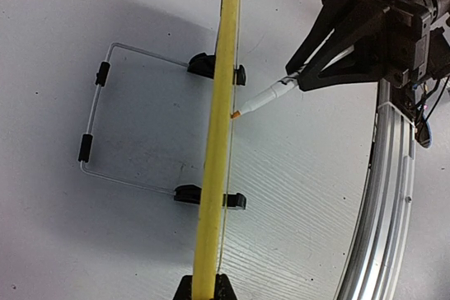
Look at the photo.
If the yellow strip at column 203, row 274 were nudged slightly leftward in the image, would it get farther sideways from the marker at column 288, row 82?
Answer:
yes
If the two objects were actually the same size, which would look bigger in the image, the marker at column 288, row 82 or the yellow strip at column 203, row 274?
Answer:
the yellow strip
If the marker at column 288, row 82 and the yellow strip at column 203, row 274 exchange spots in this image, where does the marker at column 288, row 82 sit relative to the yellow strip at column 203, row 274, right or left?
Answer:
left
